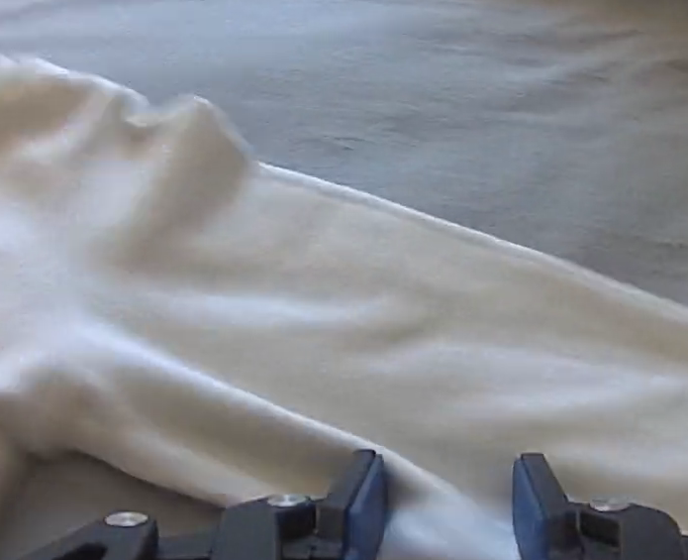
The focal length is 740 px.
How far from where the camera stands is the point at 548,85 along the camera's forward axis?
0.948 feet

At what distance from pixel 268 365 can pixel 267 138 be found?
109 millimetres

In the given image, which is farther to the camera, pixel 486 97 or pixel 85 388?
pixel 486 97

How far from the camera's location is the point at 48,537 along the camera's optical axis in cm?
15.1

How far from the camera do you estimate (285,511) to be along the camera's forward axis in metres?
0.097

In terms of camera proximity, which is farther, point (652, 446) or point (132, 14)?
point (132, 14)

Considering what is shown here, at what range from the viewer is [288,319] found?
198 millimetres

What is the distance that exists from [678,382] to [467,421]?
0.190 feet

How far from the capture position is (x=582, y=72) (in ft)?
0.977

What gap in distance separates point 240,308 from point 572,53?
8.07 inches

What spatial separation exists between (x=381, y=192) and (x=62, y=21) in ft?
0.806

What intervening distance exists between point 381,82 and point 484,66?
0.152 feet

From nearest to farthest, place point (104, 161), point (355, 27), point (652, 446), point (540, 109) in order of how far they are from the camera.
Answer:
1. point (652, 446)
2. point (104, 161)
3. point (540, 109)
4. point (355, 27)

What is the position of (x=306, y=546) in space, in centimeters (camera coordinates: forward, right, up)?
(9.5, -0.6, -3.6)

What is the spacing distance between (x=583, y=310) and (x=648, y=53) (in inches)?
7.09

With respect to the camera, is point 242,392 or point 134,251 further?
point 134,251

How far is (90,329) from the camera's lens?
19.0 centimetres

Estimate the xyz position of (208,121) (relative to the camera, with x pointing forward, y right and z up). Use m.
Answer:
(0.241, -0.046, 0.053)

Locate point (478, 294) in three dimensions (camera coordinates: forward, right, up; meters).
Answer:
(0.202, 0.037, -0.004)

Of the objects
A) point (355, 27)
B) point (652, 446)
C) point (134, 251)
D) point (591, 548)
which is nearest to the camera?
point (591, 548)

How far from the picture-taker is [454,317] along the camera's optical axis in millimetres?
197

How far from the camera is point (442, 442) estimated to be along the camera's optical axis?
168mm

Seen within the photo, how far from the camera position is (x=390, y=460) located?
160 mm
